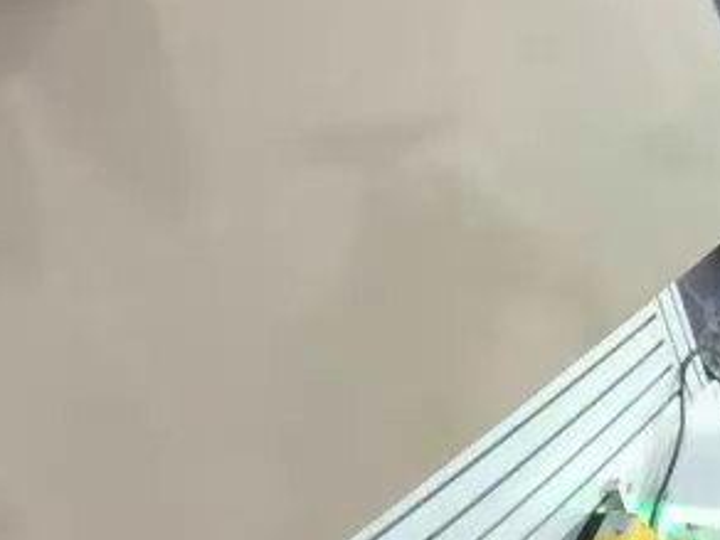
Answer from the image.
**Question:** From this vantage point, how far off is the spot at 87,459? In cm, please. Roughly is fine. Return JSON.
**Answer:** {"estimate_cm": 39}

**Question:** The spot at 435,114 or the spot at 20,348, which one's closer? Return JSON.
**Answer:** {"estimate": "spot at 20,348"}

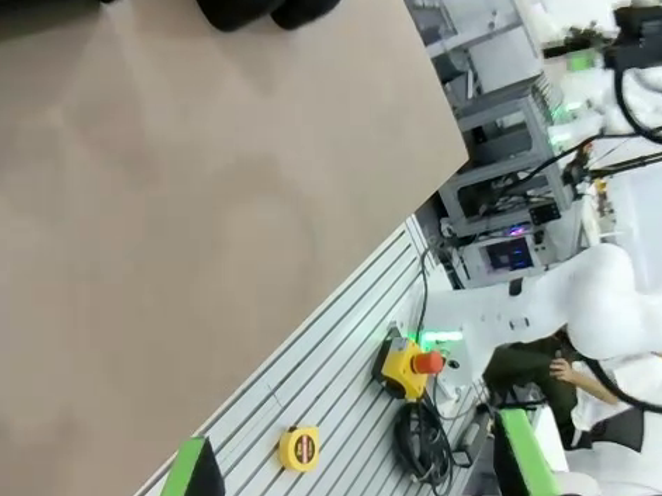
**Question:** From this vantage point, how far off is the spot at 650,187? In cm, please. Roughly is fine. Return JSON.
**Answer:** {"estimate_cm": 283}

**Question:** The spot at 121,122 or the spot at 228,242, which one's closer? Return JSON.
**Answer:** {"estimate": "spot at 121,122"}

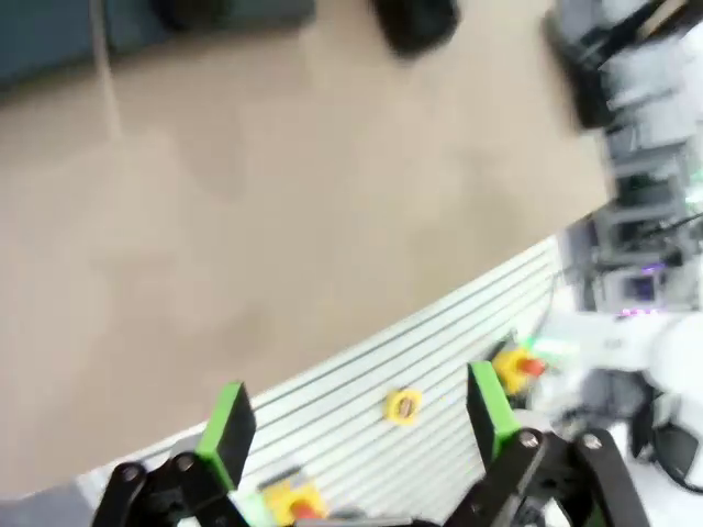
**Question:** From this vantage point, how far off is the spot at 535,40? In cm, please. Roughly is fine. Return JSON.
**Answer:** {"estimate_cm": 65}

**Question:** The spot at 182,377 or the spot at 537,360, which one's closer? Return JSON.
**Answer:** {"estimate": "spot at 182,377"}

